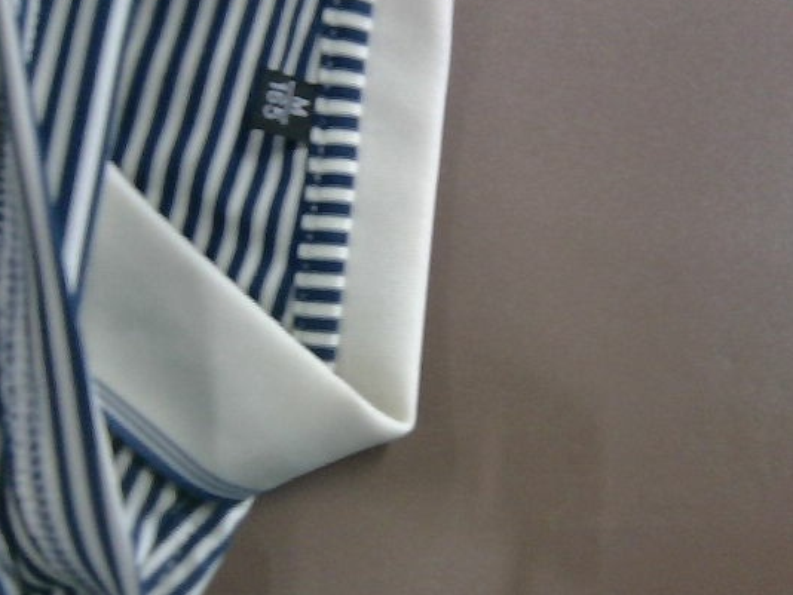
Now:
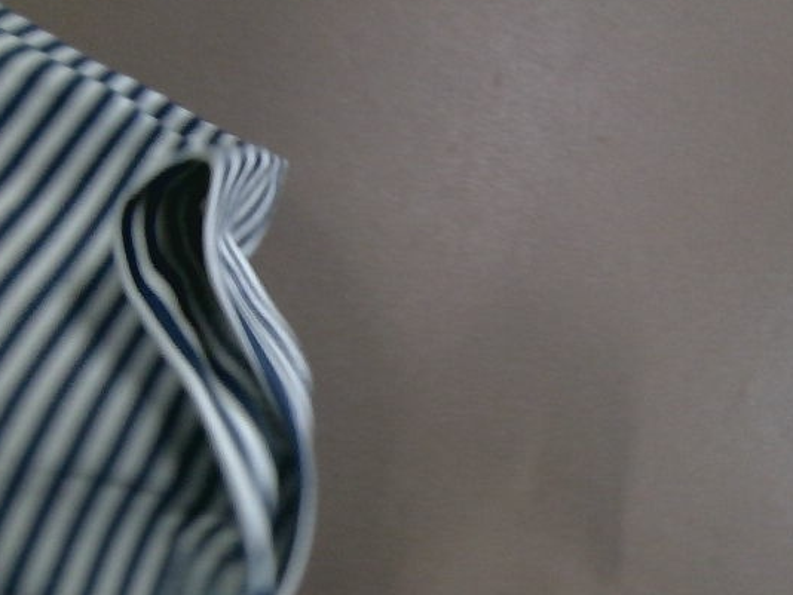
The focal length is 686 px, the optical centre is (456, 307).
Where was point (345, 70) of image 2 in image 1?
out of view
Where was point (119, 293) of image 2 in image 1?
out of view
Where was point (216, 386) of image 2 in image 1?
out of view
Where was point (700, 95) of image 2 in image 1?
out of view
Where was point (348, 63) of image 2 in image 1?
out of view
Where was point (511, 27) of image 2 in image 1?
out of view
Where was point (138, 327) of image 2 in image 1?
out of view
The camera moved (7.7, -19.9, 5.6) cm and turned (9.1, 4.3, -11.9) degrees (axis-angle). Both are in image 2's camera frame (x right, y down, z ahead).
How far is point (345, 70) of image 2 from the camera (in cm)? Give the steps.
In image 1: out of view, so can't triangulate
Depth by eye ≈ 17.1 cm
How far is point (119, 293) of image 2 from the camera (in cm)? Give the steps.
In image 1: out of view, so can't triangulate
Depth by eye ≈ 14.2 cm
